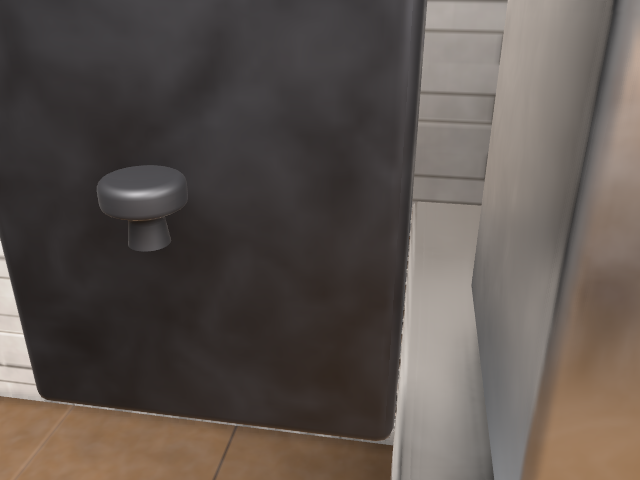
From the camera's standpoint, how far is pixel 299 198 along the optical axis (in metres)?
0.295

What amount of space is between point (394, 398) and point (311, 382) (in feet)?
0.160

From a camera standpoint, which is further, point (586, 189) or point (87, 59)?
point (87, 59)

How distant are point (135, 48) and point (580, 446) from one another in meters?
0.292

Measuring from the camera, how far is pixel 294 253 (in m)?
0.309

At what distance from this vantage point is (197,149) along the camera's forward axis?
0.293 metres

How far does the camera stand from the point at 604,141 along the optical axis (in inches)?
9.52

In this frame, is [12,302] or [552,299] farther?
[12,302]

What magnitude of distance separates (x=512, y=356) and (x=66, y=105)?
294 millimetres

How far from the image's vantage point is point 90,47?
281 mm

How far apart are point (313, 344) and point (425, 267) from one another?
0.468 metres

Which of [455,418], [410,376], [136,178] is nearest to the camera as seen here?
[136,178]

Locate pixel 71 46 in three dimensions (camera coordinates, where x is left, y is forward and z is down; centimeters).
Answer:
(11.6, 28.2, -9.1)

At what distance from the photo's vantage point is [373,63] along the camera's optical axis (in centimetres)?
26.2

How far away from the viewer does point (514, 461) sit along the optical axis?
34.7cm

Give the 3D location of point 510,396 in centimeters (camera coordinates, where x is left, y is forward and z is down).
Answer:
(-11.9, 37.5, 9.7)

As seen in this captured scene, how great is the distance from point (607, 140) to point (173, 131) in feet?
0.634

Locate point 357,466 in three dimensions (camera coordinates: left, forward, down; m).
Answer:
(-0.099, 1.582, 0.595)

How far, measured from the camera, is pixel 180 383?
0.359 m

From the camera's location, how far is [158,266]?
32.6cm

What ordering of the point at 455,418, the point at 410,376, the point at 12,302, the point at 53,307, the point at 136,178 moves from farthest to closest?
the point at 12,302 > the point at 410,376 > the point at 455,418 > the point at 53,307 > the point at 136,178

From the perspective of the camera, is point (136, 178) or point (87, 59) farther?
point (87, 59)

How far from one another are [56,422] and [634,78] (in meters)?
1.829
